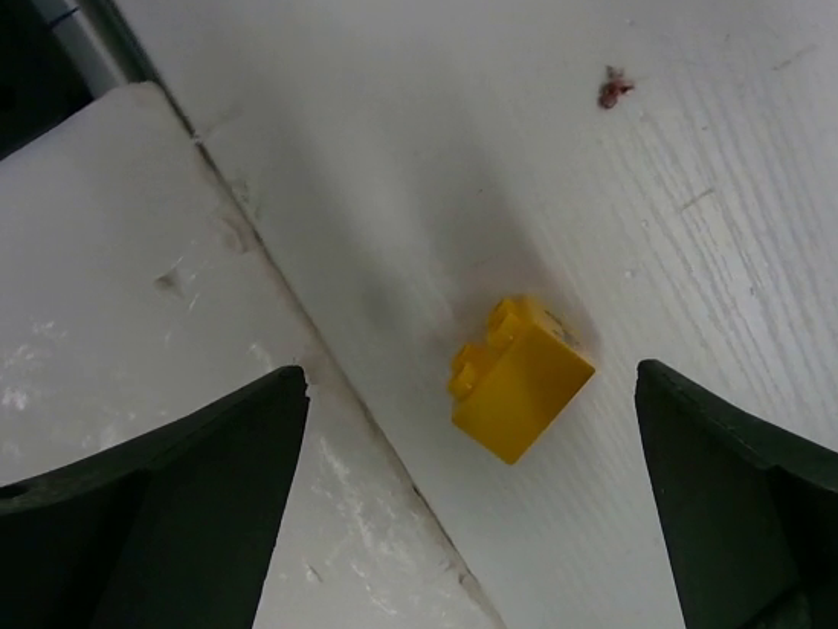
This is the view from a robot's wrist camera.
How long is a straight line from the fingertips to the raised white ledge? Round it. 9 cm.
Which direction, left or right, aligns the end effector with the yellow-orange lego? Going by the photo, right.
